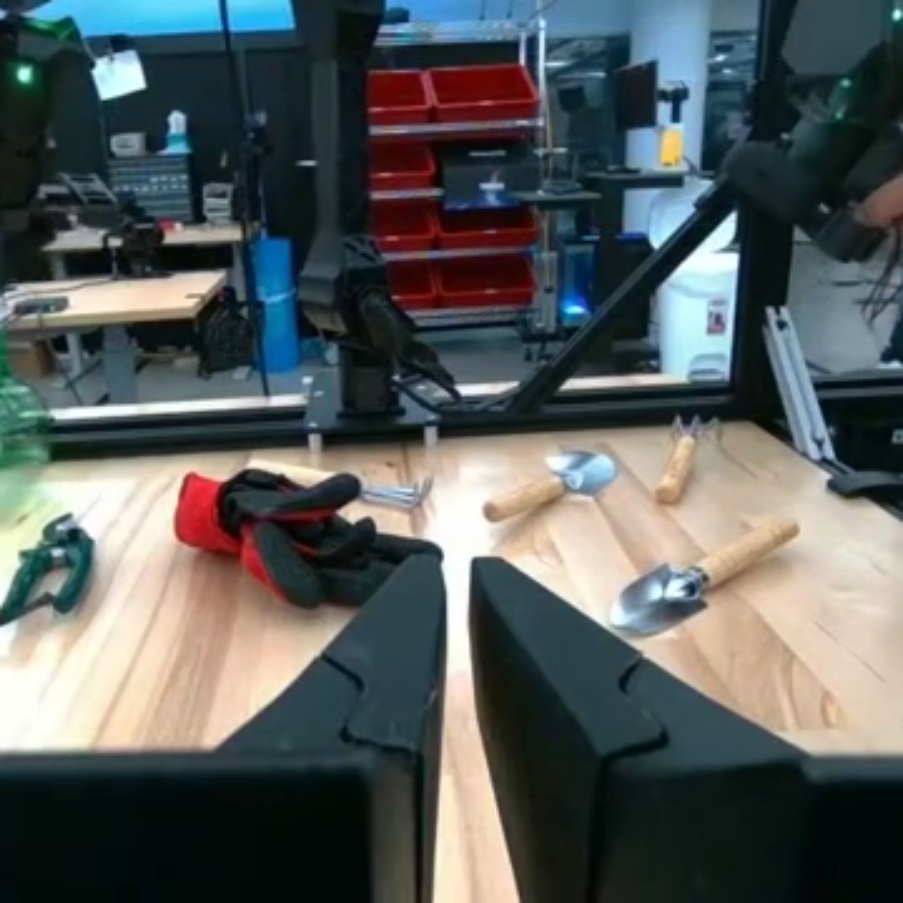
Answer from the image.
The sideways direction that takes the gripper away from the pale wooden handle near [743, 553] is left.
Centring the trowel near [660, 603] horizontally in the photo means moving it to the left.
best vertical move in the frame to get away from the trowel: up
